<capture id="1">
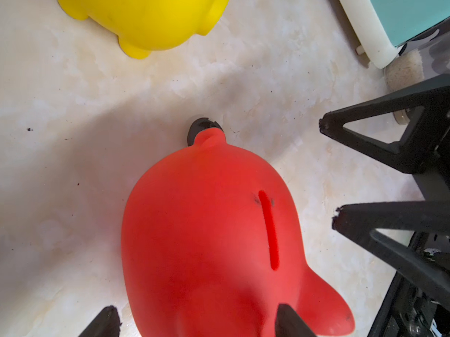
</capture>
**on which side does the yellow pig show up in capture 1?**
left

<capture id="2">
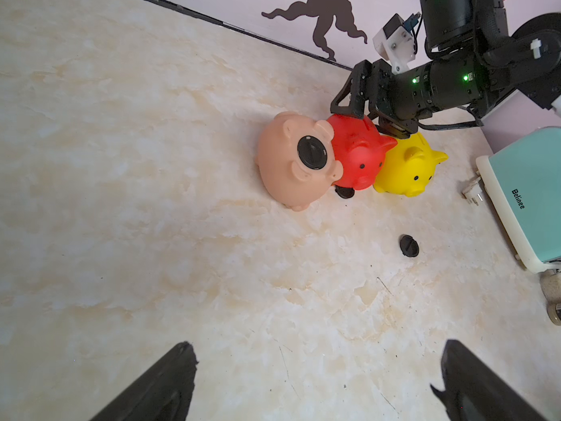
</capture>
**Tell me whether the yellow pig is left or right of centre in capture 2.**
right

